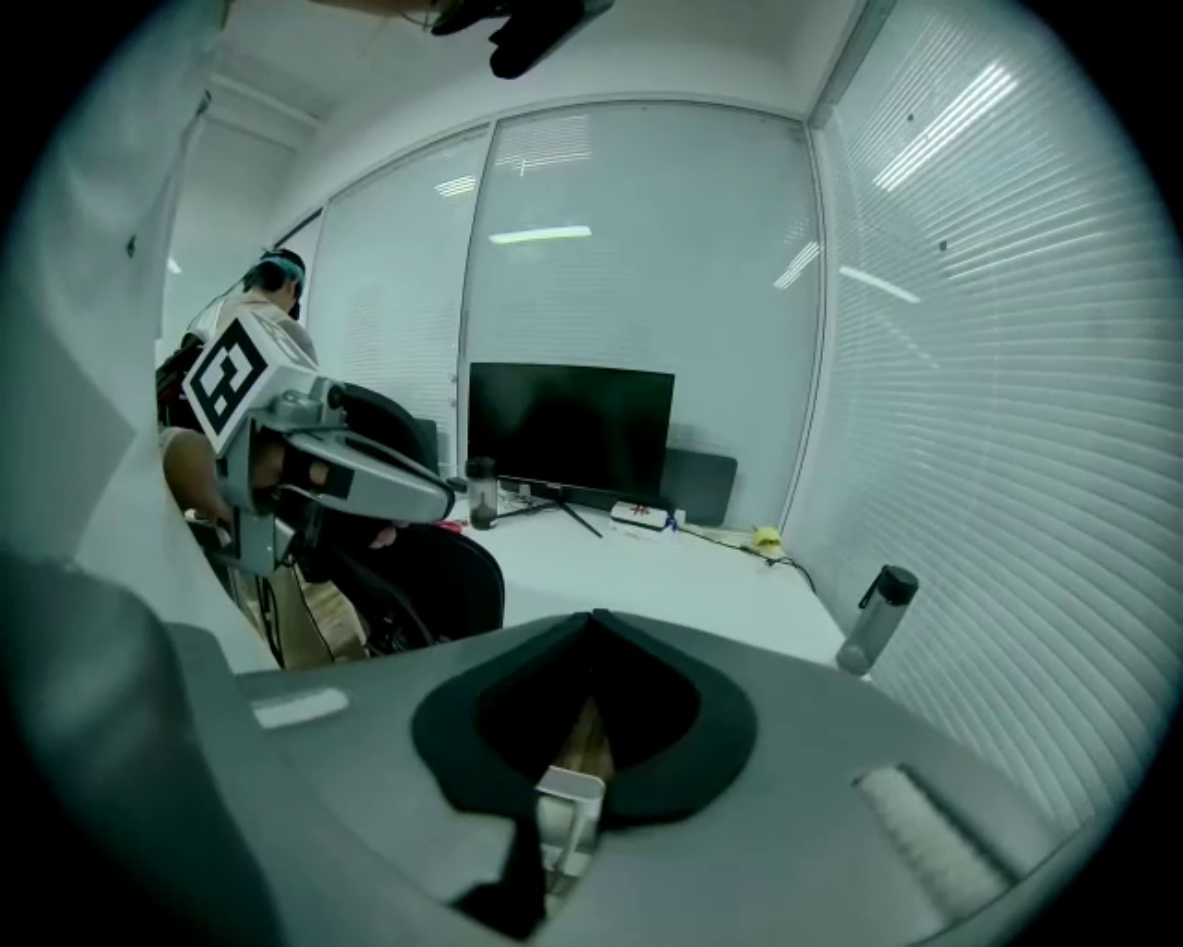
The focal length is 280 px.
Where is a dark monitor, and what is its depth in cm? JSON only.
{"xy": [572, 428], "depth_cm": 77.8}
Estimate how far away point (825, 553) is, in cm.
61.7
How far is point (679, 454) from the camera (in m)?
0.834
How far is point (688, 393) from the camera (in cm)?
84.7
